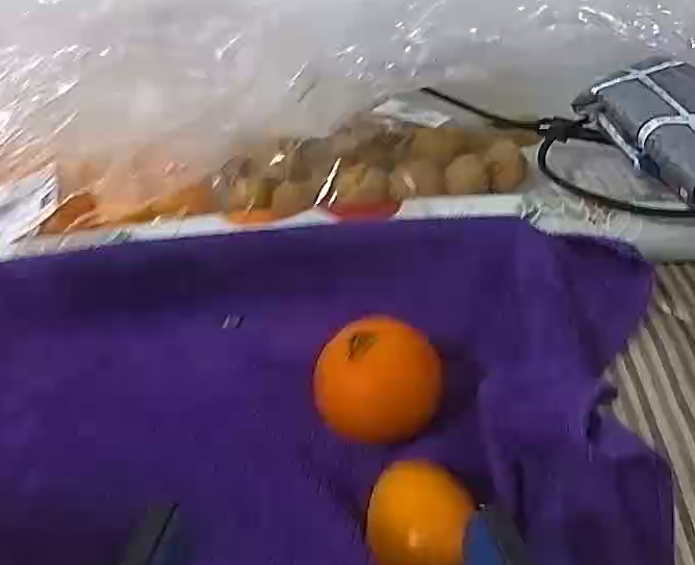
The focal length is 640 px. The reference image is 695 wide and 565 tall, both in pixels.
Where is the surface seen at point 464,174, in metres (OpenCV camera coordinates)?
(0.058, -0.054, 0.314)

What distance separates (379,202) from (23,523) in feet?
0.65

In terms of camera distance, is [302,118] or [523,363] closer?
[523,363]

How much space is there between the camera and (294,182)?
316 millimetres

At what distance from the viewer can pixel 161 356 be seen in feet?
0.84

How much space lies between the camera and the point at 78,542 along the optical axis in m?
0.19

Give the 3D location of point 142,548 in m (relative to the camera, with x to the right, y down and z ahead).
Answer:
(-0.033, 0.042, 0.092)

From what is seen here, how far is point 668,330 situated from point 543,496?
0.371ft

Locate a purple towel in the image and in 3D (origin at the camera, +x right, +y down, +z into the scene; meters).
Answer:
[157,354], at (-0.079, 0.029, 0.257)

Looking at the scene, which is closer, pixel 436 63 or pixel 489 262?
pixel 489 262

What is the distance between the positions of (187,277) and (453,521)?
15.7 cm

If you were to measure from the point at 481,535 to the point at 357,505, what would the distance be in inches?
3.63

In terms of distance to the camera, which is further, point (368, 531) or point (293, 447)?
point (293, 447)

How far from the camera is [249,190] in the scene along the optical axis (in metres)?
0.32

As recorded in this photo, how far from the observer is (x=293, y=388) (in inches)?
9.17

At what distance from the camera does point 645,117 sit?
0.26 meters

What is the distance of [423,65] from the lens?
0.890 ft

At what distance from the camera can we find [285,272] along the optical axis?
0.26 meters
